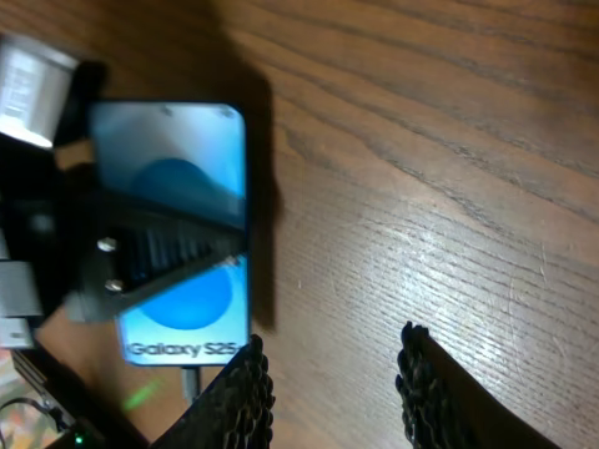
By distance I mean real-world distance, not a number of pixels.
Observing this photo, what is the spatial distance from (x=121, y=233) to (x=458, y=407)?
0.576 ft

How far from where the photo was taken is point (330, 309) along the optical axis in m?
0.225

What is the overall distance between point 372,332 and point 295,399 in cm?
9.2

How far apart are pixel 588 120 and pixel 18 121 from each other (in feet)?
0.714

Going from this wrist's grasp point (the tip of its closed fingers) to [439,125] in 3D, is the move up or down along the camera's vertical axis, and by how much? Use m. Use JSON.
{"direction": "up", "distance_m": 0.074}

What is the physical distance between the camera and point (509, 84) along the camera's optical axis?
0.140 m

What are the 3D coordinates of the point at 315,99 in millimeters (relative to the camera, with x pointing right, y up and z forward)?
(7, 59, 189)

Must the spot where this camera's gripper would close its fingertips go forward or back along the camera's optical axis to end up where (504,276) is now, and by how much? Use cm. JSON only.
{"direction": "forward", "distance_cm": 6.8}

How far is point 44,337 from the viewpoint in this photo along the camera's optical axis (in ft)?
1.744

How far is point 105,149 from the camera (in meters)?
0.196

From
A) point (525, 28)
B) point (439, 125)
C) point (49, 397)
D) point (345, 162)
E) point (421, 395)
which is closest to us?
point (421, 395)

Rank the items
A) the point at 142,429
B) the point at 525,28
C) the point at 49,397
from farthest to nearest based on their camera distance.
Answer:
the point at 49,397
the point at 142,429
the point at 525,28

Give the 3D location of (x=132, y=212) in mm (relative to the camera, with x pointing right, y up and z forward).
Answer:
(-77, 6, 191)

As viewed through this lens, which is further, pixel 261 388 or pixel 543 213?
pixel 543 213

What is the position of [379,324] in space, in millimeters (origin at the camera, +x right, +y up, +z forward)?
(42, -52, 208)

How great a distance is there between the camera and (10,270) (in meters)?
0.170

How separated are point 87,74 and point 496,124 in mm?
177

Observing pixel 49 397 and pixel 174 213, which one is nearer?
pixel 174 213

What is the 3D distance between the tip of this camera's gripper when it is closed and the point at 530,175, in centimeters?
10.9

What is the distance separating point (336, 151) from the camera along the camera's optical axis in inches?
7.52

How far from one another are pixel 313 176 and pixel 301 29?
6.8 cm

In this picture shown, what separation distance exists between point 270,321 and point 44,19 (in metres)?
0.271

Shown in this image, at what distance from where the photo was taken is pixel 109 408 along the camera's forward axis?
18.78 inches

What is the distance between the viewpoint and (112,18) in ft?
0.836

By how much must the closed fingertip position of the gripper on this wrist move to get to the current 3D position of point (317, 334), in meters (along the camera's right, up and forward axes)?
(0.006, -0.030, 0.143)

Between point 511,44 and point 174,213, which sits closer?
point 511,44

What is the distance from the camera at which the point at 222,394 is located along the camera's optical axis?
0.072 metres
